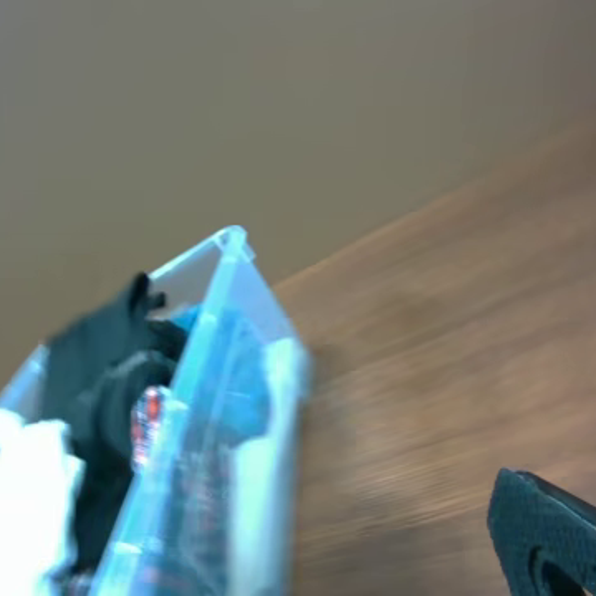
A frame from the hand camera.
the move, not forward, that aims the claw at the container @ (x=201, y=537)? Answer in a sentence. To face the container head-on, the hand should translate 2 centimeters to the left and 15 centimeters down.
From the fingertips, how far forward (along the gripper axis) is the container? Answer in a sentence. In the pointing direction, the distance still to close between the jaws and the container is 12 centimeters.
